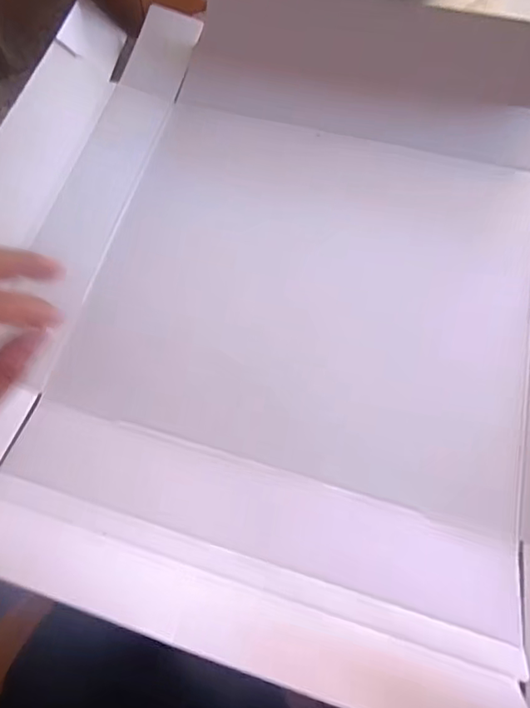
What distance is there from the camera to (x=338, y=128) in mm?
549

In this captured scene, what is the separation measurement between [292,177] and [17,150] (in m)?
0.280

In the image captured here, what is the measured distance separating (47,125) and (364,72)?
0.328 metres

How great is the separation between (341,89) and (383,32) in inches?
2.52

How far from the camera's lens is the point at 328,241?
22.23 inches

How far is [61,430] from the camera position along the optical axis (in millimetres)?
413

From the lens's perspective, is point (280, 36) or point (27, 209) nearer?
point (27, 209)

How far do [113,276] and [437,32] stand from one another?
15.55 inches

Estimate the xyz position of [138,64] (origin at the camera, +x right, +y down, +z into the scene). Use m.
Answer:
(-0.137, -0.311, 0.523)

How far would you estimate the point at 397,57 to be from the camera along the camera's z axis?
523mm

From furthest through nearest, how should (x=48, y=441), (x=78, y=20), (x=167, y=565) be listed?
(x=78, y=20)
(x=48, y=441)
(x=167, y=565)

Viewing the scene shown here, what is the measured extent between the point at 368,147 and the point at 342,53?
0.100m

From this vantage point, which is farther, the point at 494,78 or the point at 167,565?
the point at 494,78

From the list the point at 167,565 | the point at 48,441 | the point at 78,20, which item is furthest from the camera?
the point at 78,20

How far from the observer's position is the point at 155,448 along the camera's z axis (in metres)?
0.456

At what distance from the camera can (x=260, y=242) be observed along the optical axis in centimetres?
55.5

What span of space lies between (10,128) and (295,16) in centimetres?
31.0

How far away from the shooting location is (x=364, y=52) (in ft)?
1.726

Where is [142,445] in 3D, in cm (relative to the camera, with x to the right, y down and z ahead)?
(-11.0, 7.9, 45.2)

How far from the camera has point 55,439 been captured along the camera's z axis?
0.407m

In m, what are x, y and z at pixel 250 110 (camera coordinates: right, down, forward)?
(-0.019, -0.262, 0.538)

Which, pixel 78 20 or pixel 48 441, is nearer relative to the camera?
pixel 48 441

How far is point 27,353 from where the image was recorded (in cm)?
28.1
